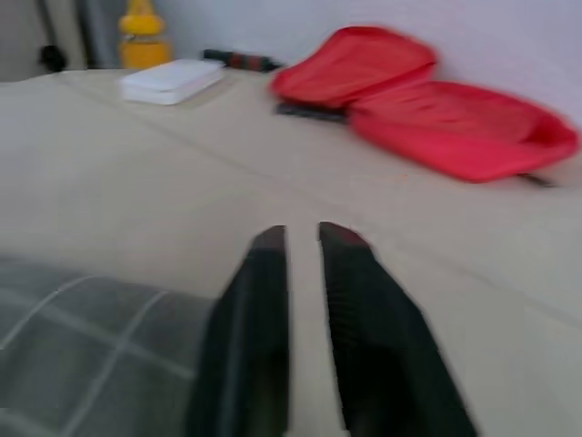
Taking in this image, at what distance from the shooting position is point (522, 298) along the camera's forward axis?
230 mm

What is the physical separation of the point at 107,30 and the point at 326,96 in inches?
26.16

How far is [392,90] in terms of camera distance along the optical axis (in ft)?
1.73

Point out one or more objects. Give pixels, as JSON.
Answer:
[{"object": "pouch", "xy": [473, 132]}]

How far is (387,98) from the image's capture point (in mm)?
504

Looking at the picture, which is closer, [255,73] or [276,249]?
[276,249]

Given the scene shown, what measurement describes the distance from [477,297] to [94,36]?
0.97 metres

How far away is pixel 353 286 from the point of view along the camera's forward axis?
68mm

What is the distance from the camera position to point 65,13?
31.97 inches

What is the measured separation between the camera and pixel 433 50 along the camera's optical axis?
59.7 centimetres

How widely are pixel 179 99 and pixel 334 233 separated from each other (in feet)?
1.64

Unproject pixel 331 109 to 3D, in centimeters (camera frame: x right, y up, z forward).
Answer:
(6.3, 15.2, 50.0)

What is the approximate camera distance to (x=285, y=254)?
0.08m

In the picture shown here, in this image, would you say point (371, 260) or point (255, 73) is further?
point (255, 73)

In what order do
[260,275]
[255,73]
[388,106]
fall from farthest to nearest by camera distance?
[255,73]
[388,106]
[260,275]

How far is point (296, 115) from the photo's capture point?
512 mm

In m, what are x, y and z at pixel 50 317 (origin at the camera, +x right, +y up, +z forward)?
(-0.097, -0.041, 0.146)

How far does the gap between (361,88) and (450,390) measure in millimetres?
500
